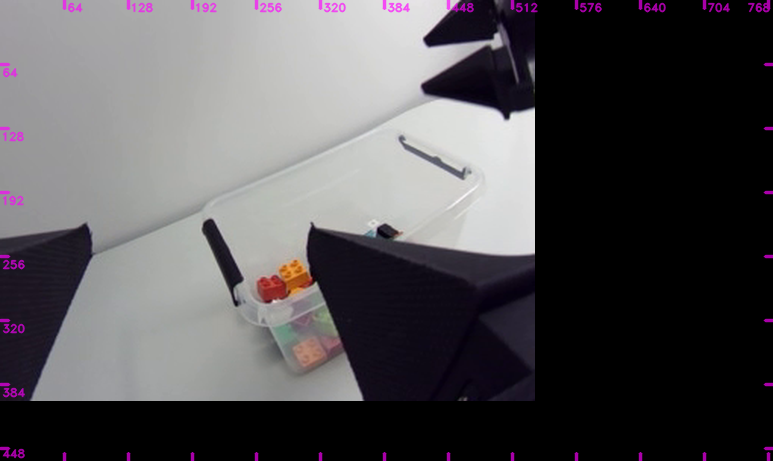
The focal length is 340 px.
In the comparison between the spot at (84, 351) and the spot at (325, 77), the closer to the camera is the spot at (84, 351).
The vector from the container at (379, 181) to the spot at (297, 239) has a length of 14.4 centimeters.
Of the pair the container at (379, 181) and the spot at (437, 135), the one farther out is the spot at (437, 135).
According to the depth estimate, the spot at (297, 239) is 47.2 centimeters from the camera.
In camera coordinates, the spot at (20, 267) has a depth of 6.3 centimeters.
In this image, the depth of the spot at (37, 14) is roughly 41.5 centimeters.
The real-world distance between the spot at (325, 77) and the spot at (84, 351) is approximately 71.5 centimeters.
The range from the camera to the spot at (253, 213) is 42.5 centimeters.
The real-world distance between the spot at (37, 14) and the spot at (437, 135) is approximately 86.4 centimeters.
